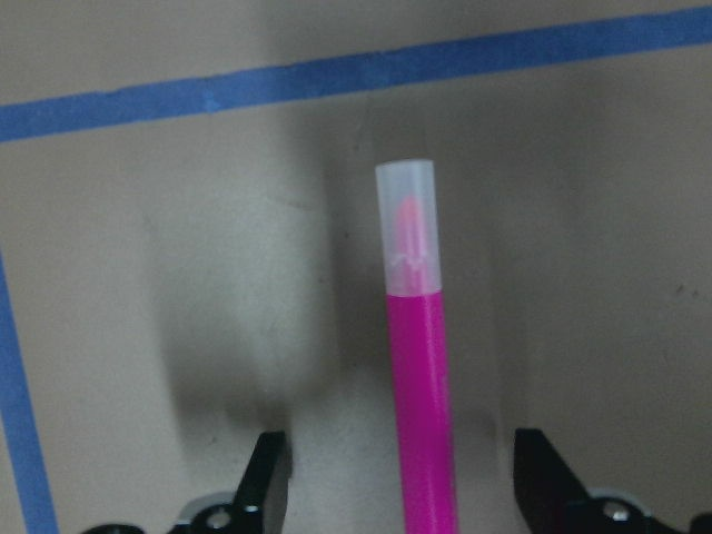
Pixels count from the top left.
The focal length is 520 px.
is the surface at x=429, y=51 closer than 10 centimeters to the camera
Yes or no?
no
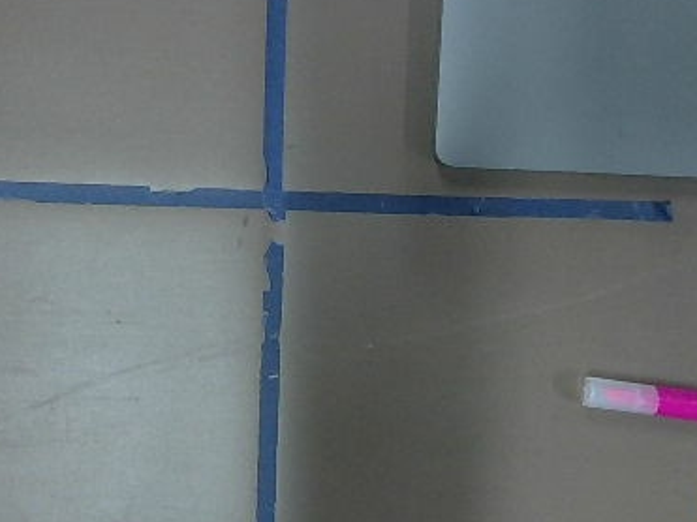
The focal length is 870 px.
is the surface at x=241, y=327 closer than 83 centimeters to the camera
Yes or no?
yes
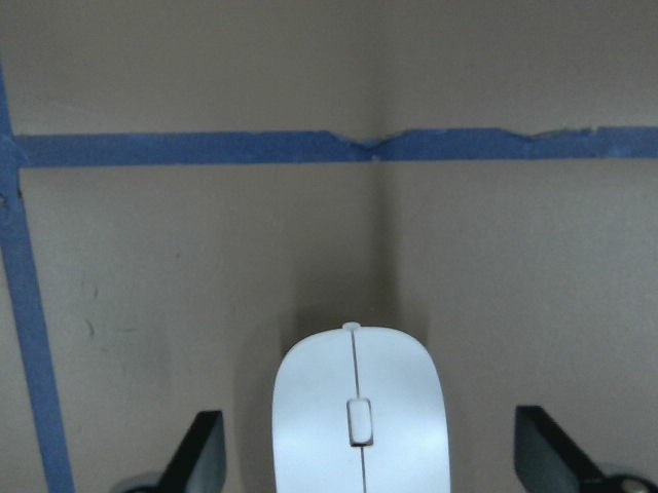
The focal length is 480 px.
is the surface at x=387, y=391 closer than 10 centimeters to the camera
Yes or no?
no
